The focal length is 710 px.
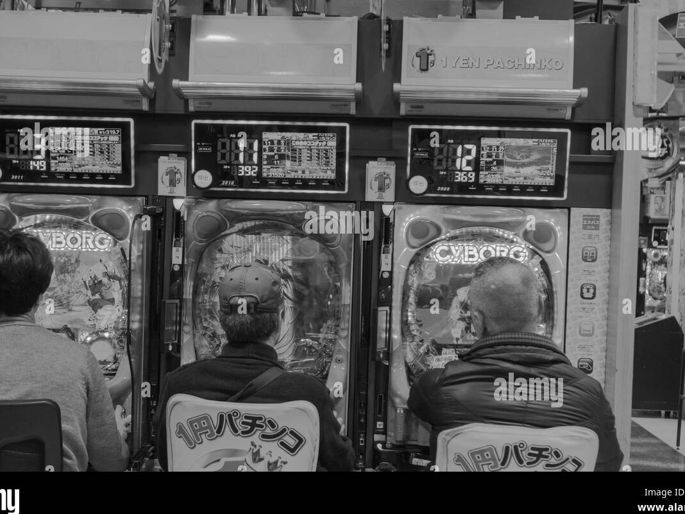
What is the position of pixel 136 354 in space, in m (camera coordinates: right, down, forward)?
(-1.02, 0.48, 3.50)

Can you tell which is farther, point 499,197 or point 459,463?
point 499,197

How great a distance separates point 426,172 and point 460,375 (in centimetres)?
157

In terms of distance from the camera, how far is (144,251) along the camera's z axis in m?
3.54

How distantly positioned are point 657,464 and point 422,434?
3.11m

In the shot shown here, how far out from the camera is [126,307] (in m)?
3.51

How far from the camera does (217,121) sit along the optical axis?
11.5ft

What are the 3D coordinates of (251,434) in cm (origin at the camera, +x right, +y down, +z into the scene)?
(-26, 52, 206)

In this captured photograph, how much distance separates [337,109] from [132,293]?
1382 millimetres

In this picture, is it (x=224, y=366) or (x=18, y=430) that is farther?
(x=224, y=366)

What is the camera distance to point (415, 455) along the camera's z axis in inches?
127

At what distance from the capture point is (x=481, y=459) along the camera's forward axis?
6.59 ft

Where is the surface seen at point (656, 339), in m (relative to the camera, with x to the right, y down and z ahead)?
(3.37, 0.88, 7.59)

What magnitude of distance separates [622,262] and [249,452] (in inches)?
87.0

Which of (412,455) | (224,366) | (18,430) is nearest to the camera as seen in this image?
(18,430)

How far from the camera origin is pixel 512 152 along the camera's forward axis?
11.4 ft

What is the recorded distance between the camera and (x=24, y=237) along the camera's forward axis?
2.24m

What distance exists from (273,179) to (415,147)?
727 mm

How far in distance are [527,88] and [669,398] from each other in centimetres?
541

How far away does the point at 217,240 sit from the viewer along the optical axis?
11.5ft

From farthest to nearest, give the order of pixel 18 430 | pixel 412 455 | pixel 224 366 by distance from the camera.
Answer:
pixel 412 455
pixel 224 366
pixel 18 430

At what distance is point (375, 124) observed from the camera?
12.2 feet
